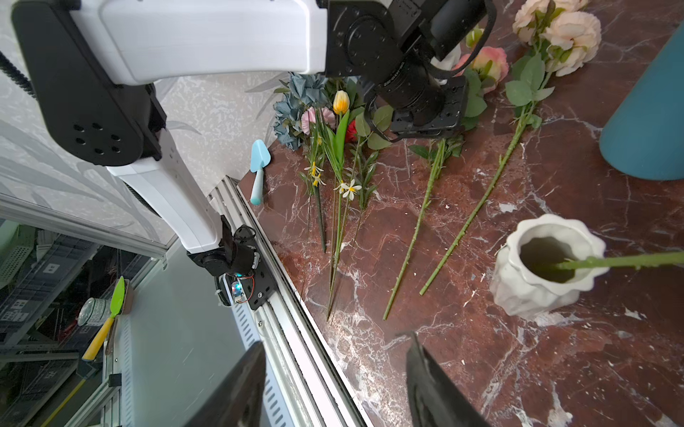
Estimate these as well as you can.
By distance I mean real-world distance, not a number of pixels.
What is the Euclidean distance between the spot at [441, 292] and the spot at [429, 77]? Straight line: 0.270m.
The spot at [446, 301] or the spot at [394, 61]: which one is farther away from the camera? The spot at [446, 301] is the farther one.
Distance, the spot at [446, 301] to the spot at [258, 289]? 0.354m
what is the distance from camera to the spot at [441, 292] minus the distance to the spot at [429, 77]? It's 0.056m deeper.
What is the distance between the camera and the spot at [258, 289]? Looks like 0.496m.
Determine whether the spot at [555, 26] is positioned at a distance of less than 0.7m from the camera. Yes.
